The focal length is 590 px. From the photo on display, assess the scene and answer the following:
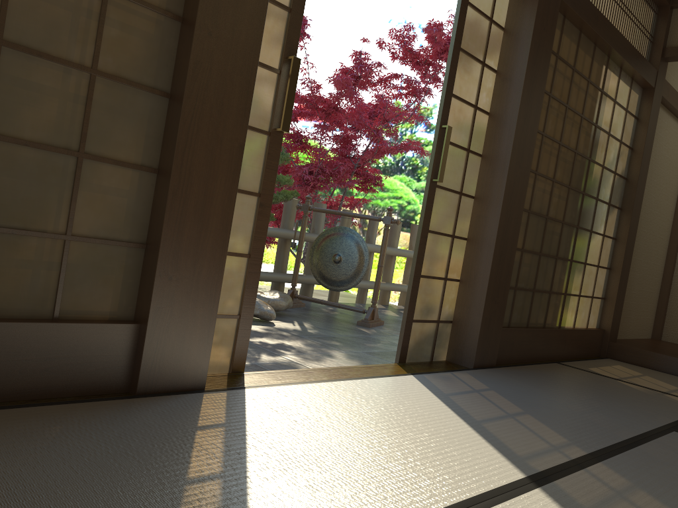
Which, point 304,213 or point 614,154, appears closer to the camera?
point 614,154

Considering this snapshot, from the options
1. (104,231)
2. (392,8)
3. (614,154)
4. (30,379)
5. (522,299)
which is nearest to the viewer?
(30,379)

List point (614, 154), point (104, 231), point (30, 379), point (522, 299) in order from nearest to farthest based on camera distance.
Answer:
1. point (30, 379)
2. point (104, 231)
3. point (522, 299)
4. point (614, 154)

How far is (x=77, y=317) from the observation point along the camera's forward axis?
1817 millimetres

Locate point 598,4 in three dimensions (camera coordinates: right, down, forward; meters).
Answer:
(1.78, -1.71, 4.03)

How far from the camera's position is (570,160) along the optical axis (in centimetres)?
406

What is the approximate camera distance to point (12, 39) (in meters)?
1.59

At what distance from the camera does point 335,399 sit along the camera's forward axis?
2212 millimetres

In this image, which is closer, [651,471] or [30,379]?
[30,379]

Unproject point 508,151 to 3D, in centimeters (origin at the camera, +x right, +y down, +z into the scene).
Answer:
(96, -58, 333)

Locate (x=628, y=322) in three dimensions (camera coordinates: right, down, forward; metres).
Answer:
(2.60, 0.62, 5.29)

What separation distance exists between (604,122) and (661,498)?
329cm

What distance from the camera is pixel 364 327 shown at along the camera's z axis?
4.97 m

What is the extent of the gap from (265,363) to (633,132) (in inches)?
143

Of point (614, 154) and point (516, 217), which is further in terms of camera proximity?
point (614, 154)

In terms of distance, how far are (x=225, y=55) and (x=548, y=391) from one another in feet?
7.46

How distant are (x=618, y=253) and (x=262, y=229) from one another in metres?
3.56

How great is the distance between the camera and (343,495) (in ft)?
4.62

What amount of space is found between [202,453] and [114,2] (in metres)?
1.33

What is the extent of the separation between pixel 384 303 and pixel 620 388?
381 centimetres

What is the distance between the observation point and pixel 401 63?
7.79m

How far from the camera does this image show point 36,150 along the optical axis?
65.6 inches

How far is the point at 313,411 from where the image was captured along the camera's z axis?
6.66 ft
